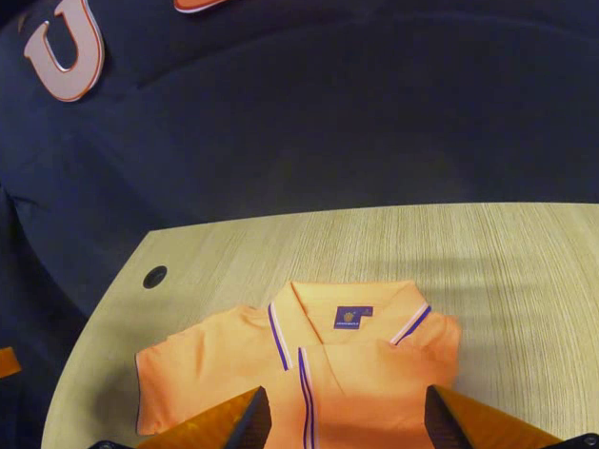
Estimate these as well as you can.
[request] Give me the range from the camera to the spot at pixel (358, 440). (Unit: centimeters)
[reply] 18.3 cm.
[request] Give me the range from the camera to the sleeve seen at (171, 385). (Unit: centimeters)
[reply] 28.3 cm.
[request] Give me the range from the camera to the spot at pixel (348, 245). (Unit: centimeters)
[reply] 39.8 cm.
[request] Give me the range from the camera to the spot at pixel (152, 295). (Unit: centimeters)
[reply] 44.5 cm.
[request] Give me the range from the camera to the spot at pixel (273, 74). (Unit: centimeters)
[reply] 31.0 cm.
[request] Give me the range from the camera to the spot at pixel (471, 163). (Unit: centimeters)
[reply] 33.7 cm.
